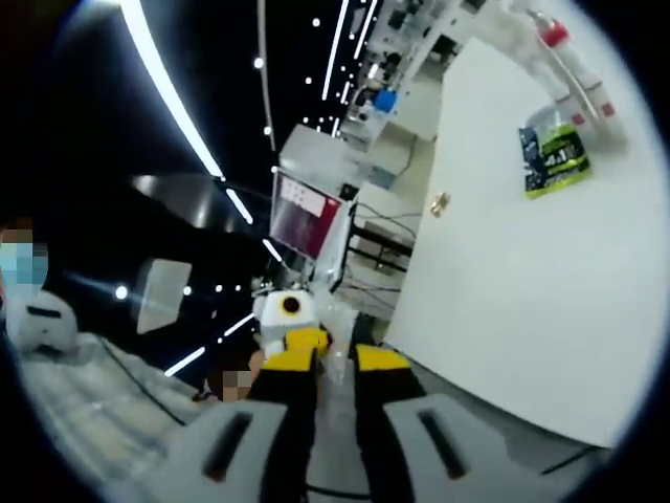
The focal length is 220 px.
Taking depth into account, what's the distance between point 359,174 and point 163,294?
3.922 m
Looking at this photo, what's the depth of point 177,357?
3.057 m
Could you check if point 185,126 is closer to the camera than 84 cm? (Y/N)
N
